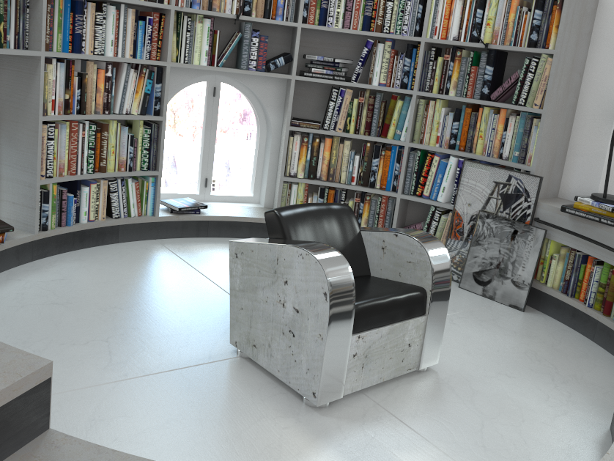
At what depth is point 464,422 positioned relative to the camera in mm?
2843

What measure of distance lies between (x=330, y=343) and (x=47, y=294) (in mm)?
1756

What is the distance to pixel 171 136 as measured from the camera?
3063 centimetres

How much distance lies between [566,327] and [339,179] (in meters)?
1.91

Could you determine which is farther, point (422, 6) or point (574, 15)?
point (422, 6)

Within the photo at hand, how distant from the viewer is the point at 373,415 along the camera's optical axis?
280 cm

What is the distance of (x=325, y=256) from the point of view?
8.87ft

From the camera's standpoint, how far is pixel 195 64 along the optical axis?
180 inches

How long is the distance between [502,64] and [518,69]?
207 millimetres

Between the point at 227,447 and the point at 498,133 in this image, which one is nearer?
the point at 227,447

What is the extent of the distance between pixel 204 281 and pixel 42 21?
180cm

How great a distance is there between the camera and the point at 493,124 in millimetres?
4484

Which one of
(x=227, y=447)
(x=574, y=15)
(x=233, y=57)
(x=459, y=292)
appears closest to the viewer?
(x=227, y=447)

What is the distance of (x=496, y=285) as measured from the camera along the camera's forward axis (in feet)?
14.3

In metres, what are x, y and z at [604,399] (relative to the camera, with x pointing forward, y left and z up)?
(3.21, -1.43, -0.81)

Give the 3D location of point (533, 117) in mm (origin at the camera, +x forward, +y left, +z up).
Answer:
(4300, -1505, 750)

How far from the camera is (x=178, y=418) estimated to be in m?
2.59

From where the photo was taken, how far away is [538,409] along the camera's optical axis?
304 centimetres

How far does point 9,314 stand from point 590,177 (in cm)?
361

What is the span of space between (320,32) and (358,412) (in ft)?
10.4

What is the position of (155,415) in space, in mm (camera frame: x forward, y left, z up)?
(2591, 595, -727)

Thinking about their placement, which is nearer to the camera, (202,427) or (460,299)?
(202,427)

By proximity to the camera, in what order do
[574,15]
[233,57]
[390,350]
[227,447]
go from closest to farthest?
1. [227,447]
2. [390,350]
3. [574,15]
4. [233,57]
